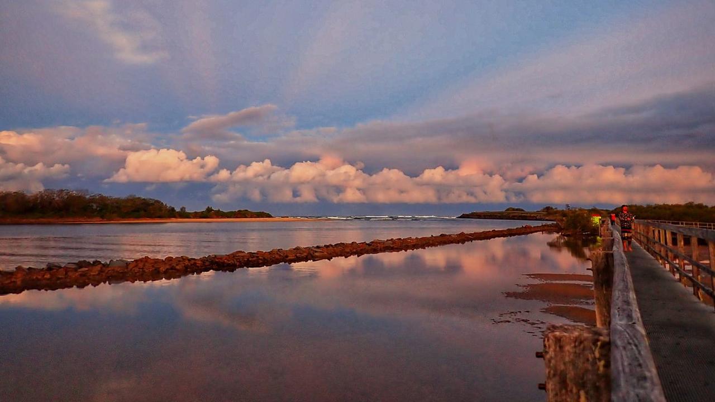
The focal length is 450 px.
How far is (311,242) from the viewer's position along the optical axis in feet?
145

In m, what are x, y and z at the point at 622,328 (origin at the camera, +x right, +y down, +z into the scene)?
(1.20, 0.58, 2.06)

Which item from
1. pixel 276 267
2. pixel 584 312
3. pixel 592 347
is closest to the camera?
pixel 592 347

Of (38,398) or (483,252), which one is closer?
(38,398)

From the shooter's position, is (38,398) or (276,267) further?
(276,267)

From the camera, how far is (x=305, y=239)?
161 ft

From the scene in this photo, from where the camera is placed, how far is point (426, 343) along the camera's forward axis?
9719mm

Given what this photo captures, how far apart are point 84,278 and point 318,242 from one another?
2510 centimetres

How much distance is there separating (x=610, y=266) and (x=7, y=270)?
24.6m

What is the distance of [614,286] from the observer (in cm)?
411

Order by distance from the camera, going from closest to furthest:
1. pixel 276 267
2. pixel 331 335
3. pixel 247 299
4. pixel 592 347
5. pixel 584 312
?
pixel 592 347 → pixel 331 335 → pixel 584 312 → pixel 247 299 → pixel 276 267

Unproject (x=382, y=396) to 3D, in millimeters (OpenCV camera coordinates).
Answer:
(387, 3045, 7074)

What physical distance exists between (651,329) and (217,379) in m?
6.49

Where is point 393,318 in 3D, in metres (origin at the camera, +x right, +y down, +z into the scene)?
(0.95, 3.09, 11.95)

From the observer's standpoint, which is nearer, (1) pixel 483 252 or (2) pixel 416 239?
(1) pixel 483 252

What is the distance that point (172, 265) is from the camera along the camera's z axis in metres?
22.8

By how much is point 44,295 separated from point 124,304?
4.17m

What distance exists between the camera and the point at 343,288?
17.1 metres

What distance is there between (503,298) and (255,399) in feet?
32.5

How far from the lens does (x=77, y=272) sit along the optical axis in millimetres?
20375

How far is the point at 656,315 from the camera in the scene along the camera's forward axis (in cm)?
559

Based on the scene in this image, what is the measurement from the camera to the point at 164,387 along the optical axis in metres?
7.50

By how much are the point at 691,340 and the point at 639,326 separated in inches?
124
